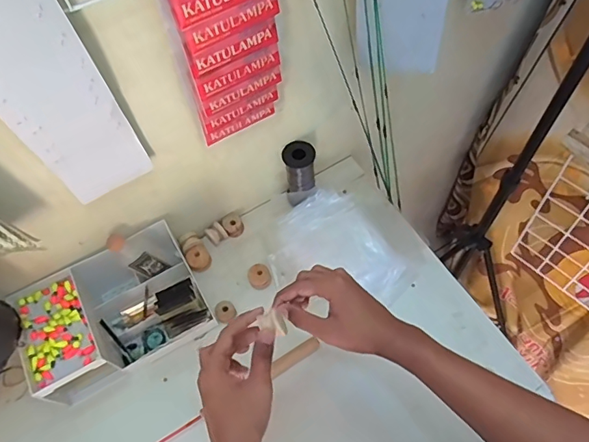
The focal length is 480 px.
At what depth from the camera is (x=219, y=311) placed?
0.691 metres

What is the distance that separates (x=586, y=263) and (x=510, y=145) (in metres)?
0.257

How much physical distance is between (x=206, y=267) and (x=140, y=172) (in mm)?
224

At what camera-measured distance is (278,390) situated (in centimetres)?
56.5

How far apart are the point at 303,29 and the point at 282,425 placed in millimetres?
456

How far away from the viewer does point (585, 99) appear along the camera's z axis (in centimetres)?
79.8

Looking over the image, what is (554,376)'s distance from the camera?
3.617 feet

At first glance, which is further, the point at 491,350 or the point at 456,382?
the point at 491,350

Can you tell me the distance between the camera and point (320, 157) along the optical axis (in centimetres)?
76.2

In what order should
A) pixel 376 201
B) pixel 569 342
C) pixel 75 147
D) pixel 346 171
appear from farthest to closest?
pixel 569 342 > pixel 346 171 > pixel 376 201 > pixel 75 147

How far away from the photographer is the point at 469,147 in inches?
42.87

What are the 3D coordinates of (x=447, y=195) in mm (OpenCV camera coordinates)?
(393, -64, 1227)

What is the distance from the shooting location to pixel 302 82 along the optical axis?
0.621 metres

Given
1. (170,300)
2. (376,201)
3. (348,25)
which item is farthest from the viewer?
(376,201)

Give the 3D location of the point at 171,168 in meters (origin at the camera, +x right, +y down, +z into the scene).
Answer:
(-0.157, -0.067, 0.608)

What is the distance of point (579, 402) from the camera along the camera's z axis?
110.0cm

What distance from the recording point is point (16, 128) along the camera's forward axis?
16.96 inches

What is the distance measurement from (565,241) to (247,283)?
578 mm

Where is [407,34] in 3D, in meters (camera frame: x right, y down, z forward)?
(0.130, -0.215, 0.550)

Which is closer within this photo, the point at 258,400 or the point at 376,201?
the point at 258,400

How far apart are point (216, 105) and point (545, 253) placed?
72.7 centimetres

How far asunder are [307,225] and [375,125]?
183 mm

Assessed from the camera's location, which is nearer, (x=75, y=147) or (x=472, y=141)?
(x=75, y=147)
